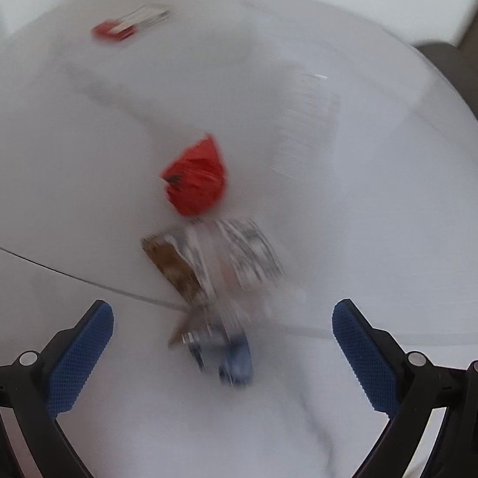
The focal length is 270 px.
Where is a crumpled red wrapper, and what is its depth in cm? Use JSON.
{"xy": [196, 179], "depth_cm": 20.5}
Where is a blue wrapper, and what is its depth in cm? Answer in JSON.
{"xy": [229, 354], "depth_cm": 17.2}
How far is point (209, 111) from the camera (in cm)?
28.6
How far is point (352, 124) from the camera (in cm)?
29.7
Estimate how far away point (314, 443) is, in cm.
15.7
